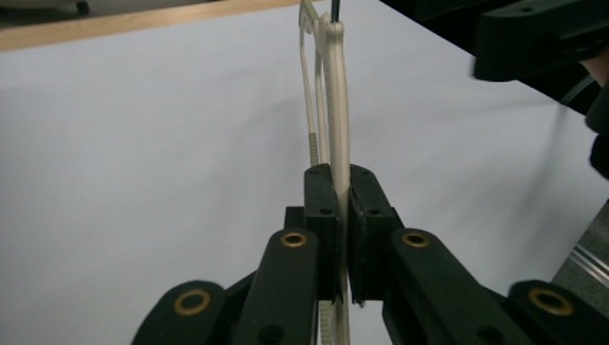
Measured from the camera, point (160, 273) is 207 mm away.
Looking through the camera, point (66, 53) is about 346 mm away.
The range from the camera to point (570, 99) is 446 mm.
Measured from the camera, point (458, 220) is 274 mm away.
Between point (493, 235) and point (98, 76), the one more in the foreground is point (493, 235).
The camera depth at point (214, 199) is 252 mm.
